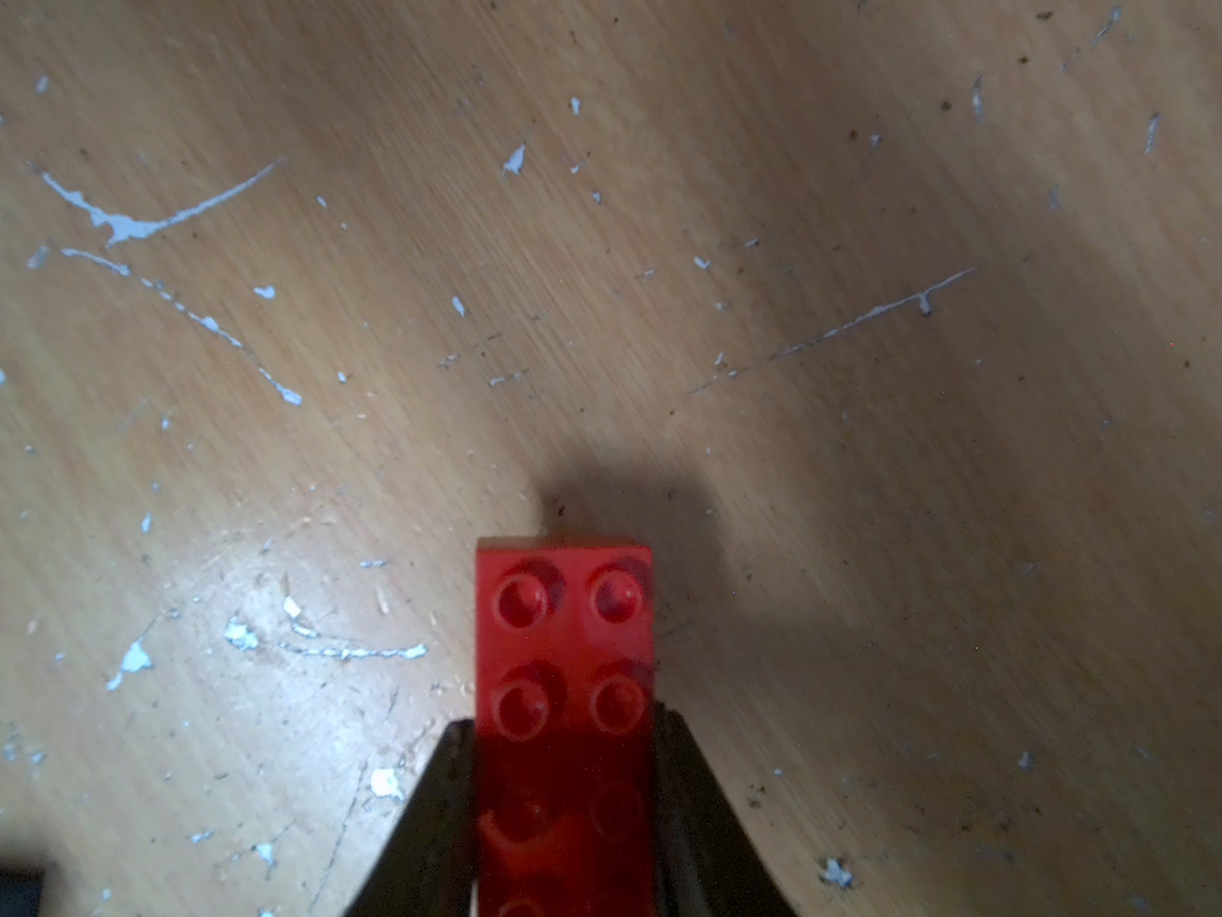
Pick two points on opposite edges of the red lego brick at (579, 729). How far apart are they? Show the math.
Actual size ≈ 2.8 cm
Opposite edges: (476, 729), (651, 729)
Apparent size = 651 − 476 = 175 px
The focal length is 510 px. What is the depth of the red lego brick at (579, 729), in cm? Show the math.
Depth = focal length × actual size ÷ apparent size = 510 × 2.8 ÷ 175 = 8.2 cm
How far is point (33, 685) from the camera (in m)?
0.123
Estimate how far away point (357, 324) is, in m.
0.128
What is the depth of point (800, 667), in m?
0.131
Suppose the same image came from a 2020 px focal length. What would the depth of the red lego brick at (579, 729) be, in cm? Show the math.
Depth = focal length × actual size ÷ apparent size = 2020 × 2.8 ÷ 175 = 32.3 cm
